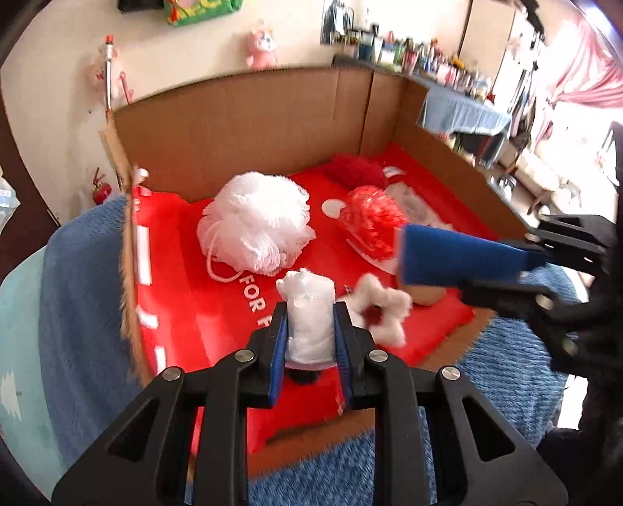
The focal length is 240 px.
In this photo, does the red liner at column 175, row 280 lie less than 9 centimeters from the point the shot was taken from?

no

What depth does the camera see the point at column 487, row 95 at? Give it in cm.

approximately 100.8 centimeters

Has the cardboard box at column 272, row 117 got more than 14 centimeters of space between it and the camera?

yes

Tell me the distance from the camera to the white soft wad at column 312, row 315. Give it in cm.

approximately 10.6 centimeters

